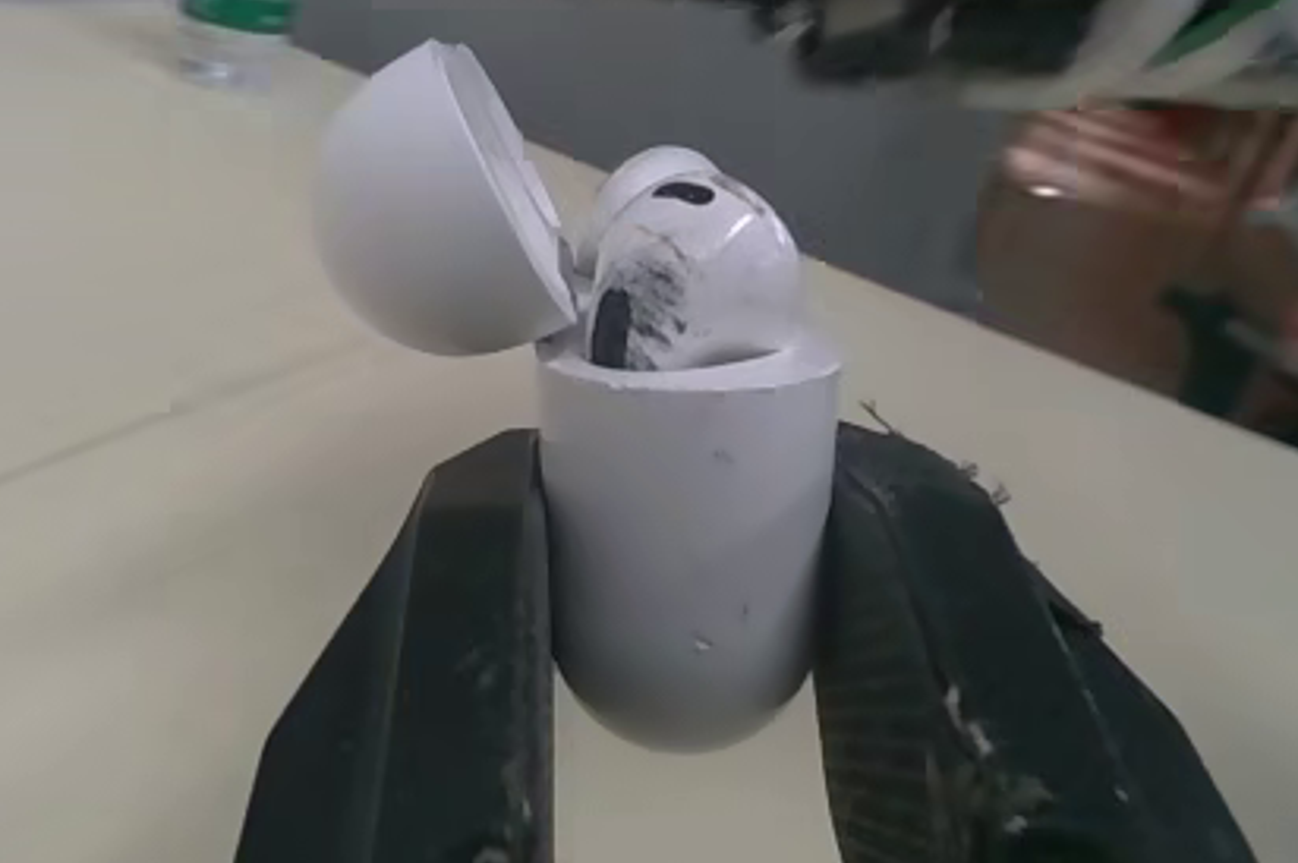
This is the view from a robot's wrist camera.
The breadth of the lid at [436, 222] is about 1.6 cm.
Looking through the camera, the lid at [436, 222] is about 8.1 cm away.
